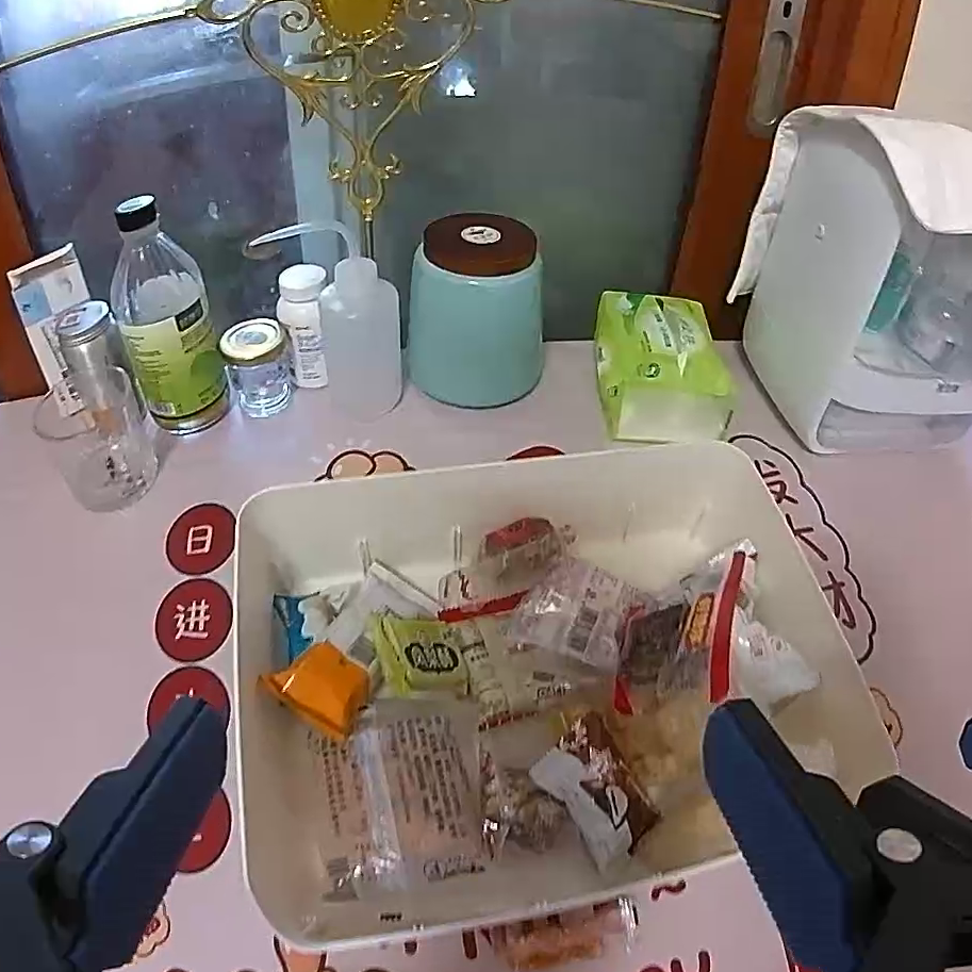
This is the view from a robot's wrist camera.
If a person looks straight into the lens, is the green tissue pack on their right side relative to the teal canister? no
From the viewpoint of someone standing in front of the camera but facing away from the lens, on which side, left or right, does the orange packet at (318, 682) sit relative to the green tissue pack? left
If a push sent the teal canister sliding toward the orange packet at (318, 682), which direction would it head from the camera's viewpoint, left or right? left
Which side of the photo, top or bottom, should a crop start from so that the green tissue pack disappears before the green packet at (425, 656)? top
